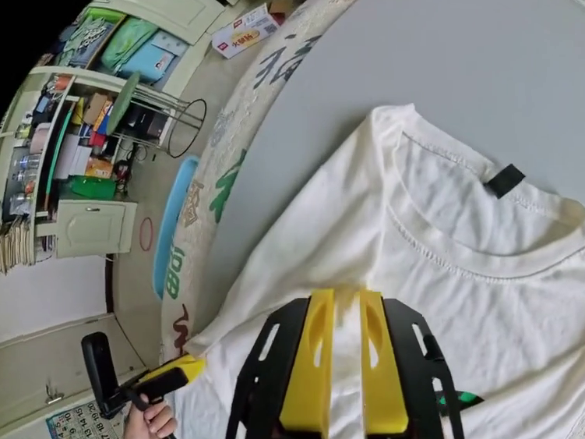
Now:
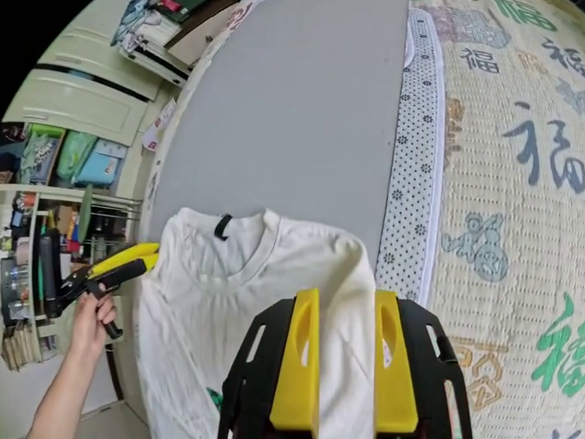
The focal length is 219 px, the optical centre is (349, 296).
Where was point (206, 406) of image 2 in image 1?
hidden
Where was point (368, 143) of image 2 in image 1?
out of view
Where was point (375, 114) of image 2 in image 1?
out of view
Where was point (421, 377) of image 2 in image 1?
on the gripper
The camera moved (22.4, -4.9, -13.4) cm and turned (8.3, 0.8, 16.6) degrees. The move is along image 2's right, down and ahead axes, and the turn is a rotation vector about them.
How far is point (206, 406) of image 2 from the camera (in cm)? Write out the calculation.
Same point in image 1: hidden, so can't triangulate
Estimated depth: about 28.7 cm
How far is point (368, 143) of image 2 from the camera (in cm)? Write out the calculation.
Same point in image 1: out of view, so can't triangulate
Estimated depth: about 19.8 cm
